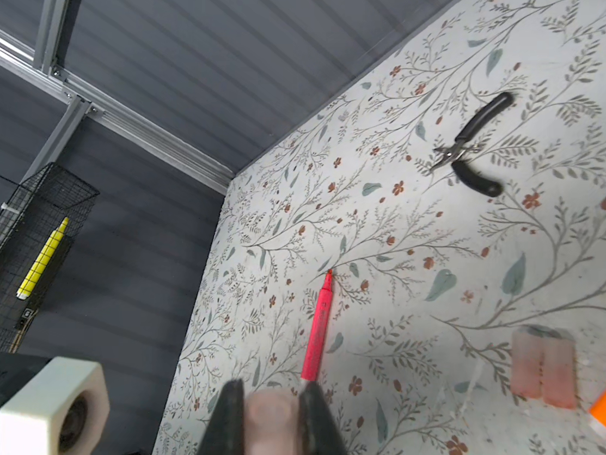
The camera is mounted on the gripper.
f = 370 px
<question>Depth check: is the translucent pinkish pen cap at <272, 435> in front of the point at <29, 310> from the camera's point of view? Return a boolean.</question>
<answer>true</answer>
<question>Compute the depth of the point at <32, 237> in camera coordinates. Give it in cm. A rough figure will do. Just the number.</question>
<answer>63</answer>
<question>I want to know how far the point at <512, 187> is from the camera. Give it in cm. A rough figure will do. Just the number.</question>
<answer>32</answer>
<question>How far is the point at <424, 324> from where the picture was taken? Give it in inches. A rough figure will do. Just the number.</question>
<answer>13</answer>
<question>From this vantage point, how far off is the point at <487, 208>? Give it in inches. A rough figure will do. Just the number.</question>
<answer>13</answer>
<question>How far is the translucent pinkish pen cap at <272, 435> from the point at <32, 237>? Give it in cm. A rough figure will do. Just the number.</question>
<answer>73</answer>
